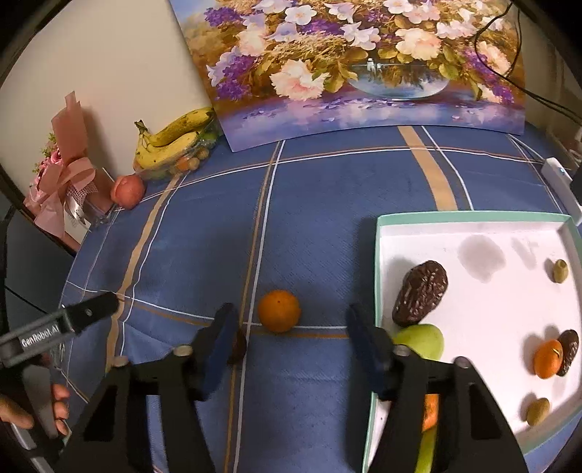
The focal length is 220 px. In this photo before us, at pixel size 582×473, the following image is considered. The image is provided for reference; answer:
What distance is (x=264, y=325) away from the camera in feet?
0.573

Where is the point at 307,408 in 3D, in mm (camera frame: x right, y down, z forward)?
(14, 127, 146)

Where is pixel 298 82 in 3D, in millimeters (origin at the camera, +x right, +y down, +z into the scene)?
(13, -253, 269)

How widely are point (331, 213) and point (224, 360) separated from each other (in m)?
0.187

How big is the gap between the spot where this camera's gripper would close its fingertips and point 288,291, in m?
0.076

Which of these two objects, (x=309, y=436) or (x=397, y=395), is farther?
(x=309, y=436)

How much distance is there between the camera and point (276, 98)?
0.961 feet

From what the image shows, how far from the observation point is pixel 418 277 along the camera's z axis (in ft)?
0.477

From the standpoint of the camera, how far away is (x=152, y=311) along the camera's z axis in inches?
9.45

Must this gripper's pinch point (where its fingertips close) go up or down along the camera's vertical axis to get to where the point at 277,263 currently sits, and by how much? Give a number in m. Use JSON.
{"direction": "up", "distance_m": 0.023}

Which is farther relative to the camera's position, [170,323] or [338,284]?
[170,323]

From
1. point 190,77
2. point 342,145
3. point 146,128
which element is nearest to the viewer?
point 342,145

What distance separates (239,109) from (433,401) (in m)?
0.434

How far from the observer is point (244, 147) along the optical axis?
1.199ft

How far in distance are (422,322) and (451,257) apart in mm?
71

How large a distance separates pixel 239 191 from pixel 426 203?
0.241 m

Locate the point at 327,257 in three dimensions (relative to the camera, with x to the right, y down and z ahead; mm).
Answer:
(35, 7, 211)

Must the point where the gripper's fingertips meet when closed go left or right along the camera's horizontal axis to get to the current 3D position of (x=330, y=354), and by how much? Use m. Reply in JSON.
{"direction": "right", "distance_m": 0.031}

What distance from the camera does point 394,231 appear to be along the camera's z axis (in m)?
0.191

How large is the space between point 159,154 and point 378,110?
40.7 centimetres

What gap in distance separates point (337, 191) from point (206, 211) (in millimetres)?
182

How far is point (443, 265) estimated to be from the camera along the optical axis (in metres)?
0.168

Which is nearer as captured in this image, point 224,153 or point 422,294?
point 422,294

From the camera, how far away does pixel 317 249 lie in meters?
0.218

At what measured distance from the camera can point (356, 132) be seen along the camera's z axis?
0.996 ft

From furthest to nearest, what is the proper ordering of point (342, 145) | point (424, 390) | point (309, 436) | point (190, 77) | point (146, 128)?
point (146, 128) → point (190, 77) → point (342, 145) → point (309, 436) → point (424, 390)

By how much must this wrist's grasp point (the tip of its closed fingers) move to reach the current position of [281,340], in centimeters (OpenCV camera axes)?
(-0.8, 4.3, 5.4)
